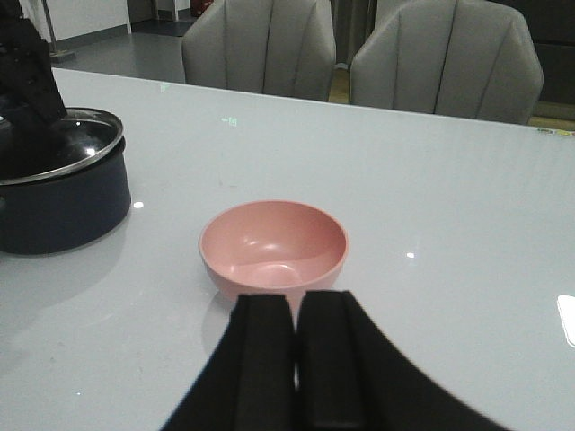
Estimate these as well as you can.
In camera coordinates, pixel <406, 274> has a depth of 451 mm.
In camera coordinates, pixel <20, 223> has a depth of 432 mm.
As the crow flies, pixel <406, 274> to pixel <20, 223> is 384 mm.
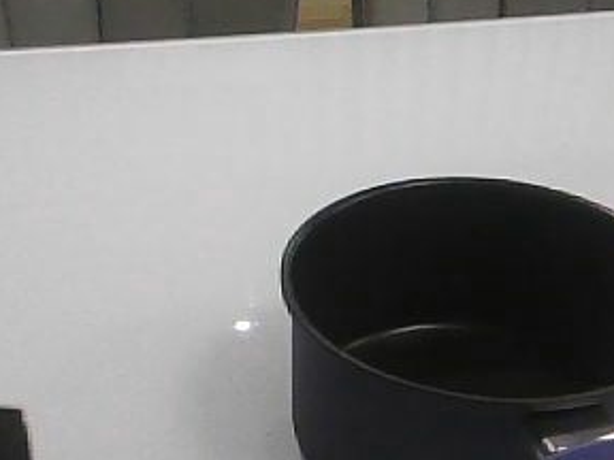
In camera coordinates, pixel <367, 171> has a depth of 698 mm.
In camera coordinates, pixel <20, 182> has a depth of 678 mm.
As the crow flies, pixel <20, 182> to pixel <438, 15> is 818 mm.
